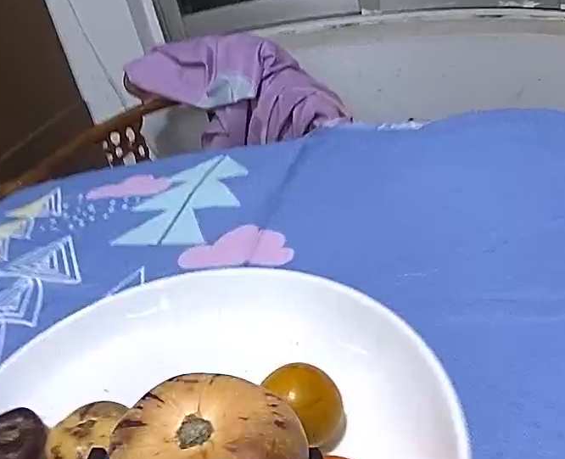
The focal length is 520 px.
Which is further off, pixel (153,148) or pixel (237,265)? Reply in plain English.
In this photo, of pixel (153,148) and pixel (237,265), the more distant one is pixel (153,148).

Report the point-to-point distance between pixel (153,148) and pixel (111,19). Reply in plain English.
In the real scene, pixel (153,148) and pixel (111,19) are separated by 380 millimeters, point to point.

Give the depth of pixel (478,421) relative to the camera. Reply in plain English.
The distance from the camera to pixel (478,421) comes out to 219 millimeters.

